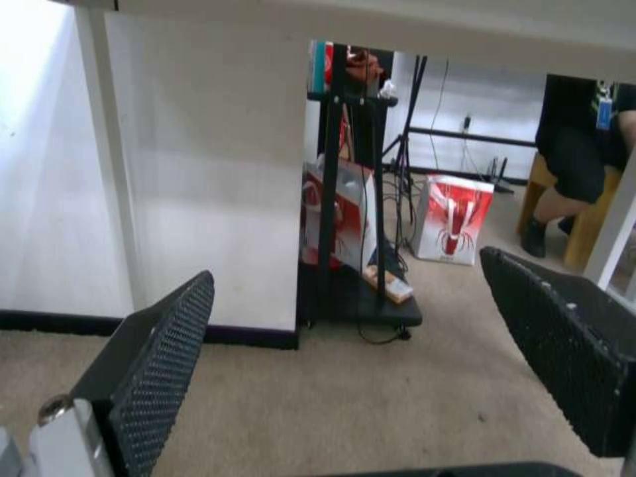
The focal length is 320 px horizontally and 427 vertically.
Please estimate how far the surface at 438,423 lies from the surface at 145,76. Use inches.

37.9

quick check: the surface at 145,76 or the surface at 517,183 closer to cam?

surface at 145,76

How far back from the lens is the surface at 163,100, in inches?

29.6

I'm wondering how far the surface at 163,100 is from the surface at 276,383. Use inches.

24.0

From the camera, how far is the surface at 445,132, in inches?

102.3

